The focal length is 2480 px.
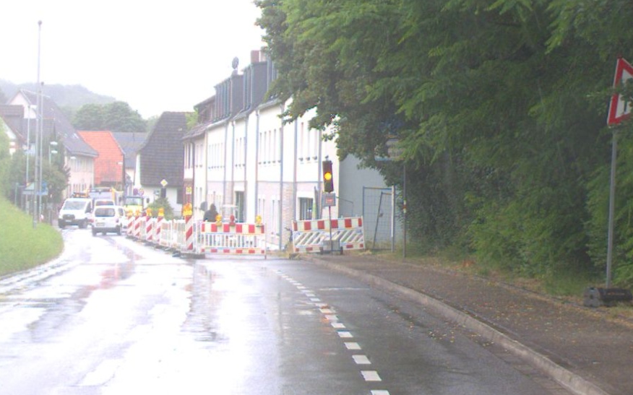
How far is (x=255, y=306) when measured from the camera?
7393 cm

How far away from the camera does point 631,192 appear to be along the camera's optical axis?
1207 inches

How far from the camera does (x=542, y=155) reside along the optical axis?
38.0 m

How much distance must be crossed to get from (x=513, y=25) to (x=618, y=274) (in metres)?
3.90

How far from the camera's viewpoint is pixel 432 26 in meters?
34.8

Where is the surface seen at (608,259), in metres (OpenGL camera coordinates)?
(4.22, -0.89, -35.74)

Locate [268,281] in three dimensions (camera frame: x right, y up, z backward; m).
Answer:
(-1.43, -2.52, -73.92)

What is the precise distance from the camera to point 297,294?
72930mm

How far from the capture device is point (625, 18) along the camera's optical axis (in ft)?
84.4

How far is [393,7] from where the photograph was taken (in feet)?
109

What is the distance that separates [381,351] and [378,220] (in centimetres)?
5052

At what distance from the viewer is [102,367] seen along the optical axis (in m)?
20.3

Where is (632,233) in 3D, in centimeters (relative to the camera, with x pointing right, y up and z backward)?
(410, -46, -3208)

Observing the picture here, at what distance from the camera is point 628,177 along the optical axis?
101 ft
